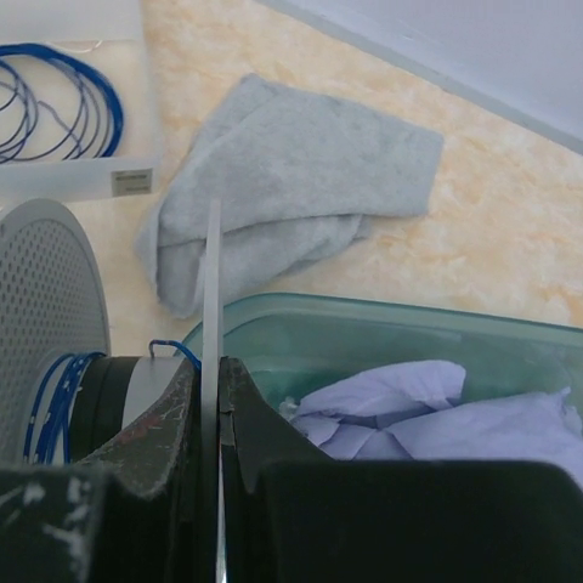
Q: Determine whether the grey cloth near (299,182) is narrower than 9 cm. Write 1 for yes and 0 for no.
A: 0
Q: Between the grey cloth near (299,182) and the lilac cloth near (469,425), how far is it (centimetres)? Reply in plain English.
A: About 20.3 cm.
